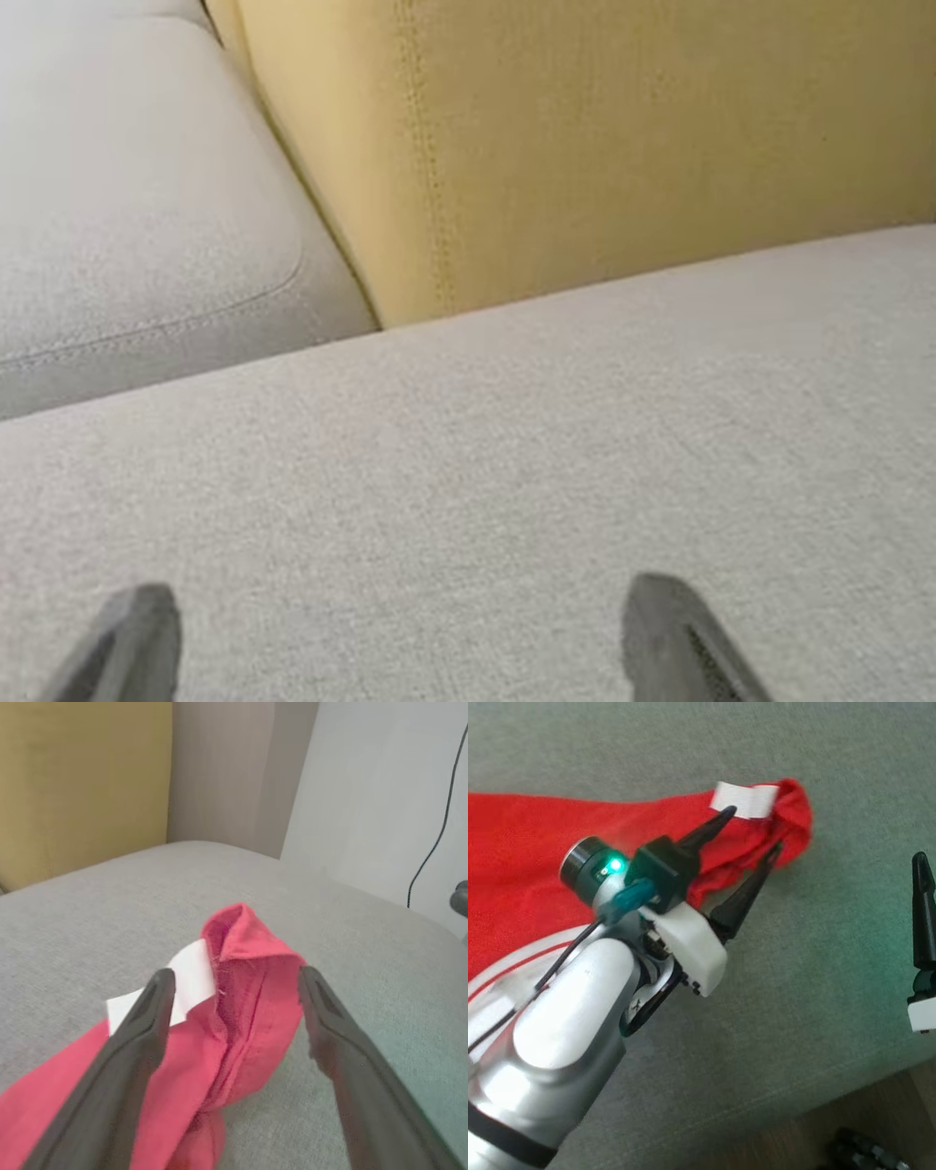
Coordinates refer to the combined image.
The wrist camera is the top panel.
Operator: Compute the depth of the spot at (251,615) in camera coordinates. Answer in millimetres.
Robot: 272 millimetres
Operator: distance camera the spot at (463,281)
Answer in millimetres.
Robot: 593 millimetres
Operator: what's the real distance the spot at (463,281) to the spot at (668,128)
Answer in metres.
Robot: 0.125 metres
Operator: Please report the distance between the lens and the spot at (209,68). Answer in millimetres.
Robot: 1193 millimetres
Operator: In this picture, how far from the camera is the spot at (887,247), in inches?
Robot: 19.1 inches
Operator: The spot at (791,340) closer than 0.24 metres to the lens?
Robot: No
